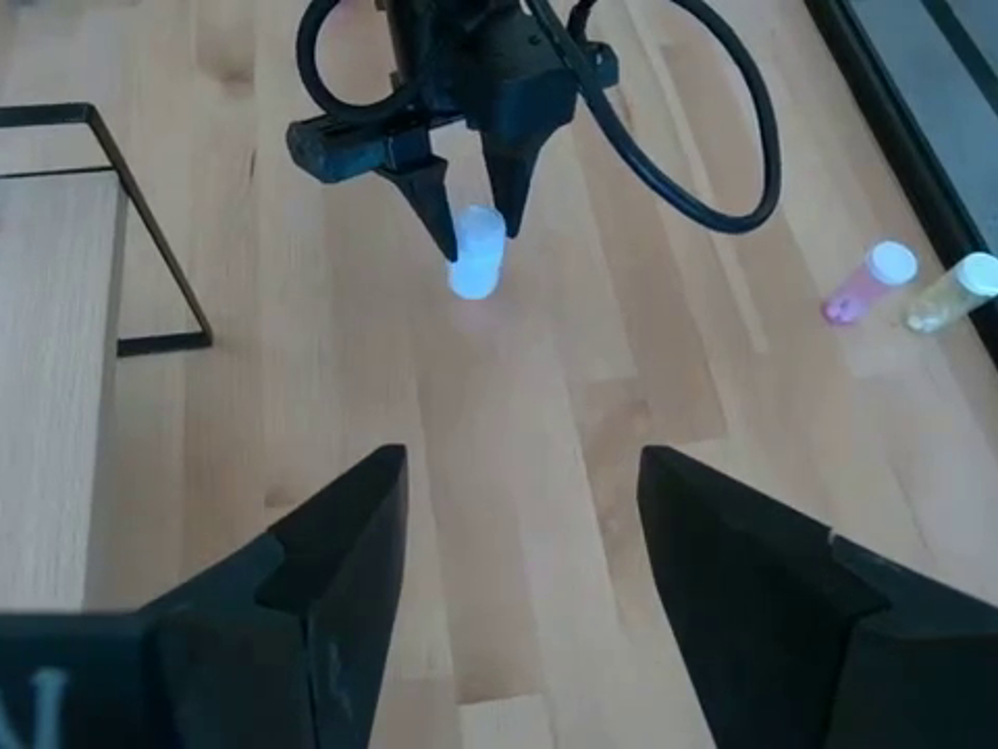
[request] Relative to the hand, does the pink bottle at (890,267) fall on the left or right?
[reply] Right
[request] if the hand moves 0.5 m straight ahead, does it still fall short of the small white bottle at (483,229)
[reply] No
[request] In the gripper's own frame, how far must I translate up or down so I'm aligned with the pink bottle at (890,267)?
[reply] Down: 0.026 m
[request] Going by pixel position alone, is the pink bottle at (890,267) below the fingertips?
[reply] No
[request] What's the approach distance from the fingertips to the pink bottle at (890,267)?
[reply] Approx. 0.299 m
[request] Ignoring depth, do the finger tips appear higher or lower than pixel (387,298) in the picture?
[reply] Lower
